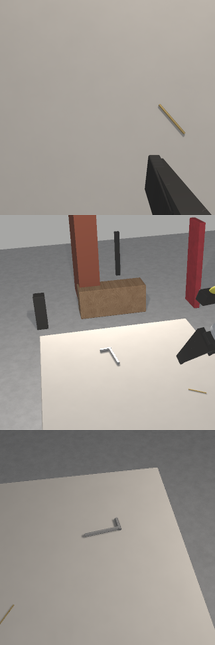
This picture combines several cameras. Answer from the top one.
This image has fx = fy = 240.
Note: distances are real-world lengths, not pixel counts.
A straight line from the spot at pixel (131, 94) to the spot at pixel (109, 190) would be 119 mm long.
The camera sees the spot at pixel (152, 141) at a depth of 286 mm.
The Euclidean distance from the spot at pixel (152, 141) to the spot at pixel (48, 37) measures 202 mm.
Checking the spot at pixel (109, 190) against the spot at pixel (53, 22), the one with less depth is the spot at pixel (109, 190).
